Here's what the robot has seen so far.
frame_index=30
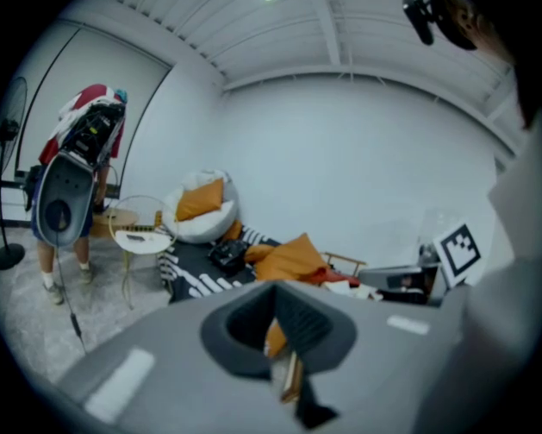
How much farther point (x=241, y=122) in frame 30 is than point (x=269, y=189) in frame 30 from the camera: twenty-seven centimetres.
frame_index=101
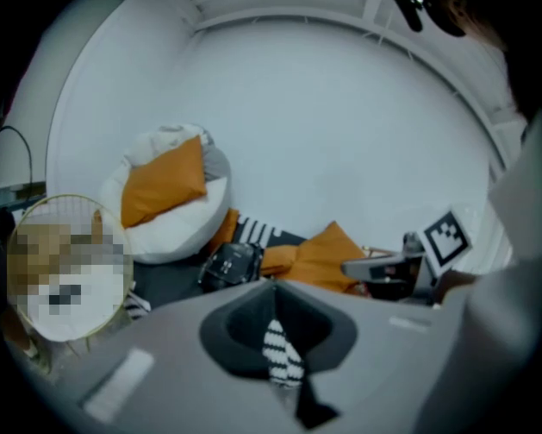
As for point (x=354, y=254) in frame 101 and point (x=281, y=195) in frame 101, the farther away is point (x=281, y=195) in frame 101.
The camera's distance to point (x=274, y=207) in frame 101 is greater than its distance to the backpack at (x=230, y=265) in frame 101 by twenty-nine centimetres.
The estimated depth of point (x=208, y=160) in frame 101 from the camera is fifty-eight centimetres.
